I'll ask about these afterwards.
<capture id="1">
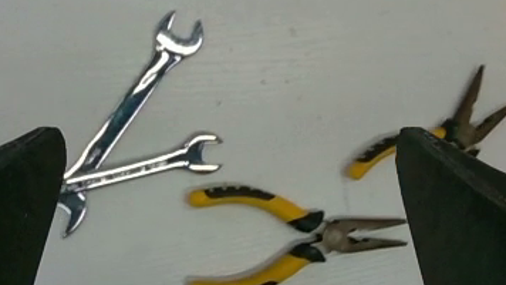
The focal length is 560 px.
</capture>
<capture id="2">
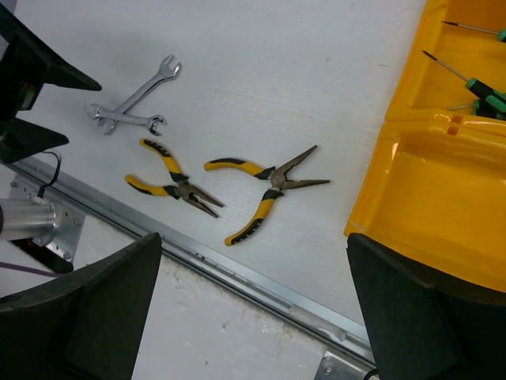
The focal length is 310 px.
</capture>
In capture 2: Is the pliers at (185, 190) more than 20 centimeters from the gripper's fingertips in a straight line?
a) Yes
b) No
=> a) Yes
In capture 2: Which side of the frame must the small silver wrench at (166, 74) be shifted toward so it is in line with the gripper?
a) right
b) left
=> a) right
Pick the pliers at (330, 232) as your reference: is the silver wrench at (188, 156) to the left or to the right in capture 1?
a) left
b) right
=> a) left
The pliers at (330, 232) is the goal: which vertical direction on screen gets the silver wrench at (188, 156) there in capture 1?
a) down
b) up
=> a) down
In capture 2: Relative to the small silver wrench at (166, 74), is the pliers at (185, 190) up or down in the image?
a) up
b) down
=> b) down
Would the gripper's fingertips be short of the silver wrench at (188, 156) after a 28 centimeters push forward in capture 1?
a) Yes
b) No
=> b) No
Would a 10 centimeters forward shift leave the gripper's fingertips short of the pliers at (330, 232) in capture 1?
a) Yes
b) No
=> b) No
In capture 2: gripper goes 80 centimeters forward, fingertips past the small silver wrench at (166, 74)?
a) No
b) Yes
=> b) Yes
